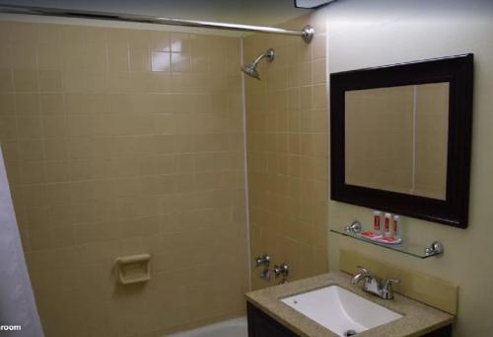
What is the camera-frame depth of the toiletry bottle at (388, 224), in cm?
183.0
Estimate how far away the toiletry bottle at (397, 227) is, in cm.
179.8
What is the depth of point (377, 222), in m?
1.879
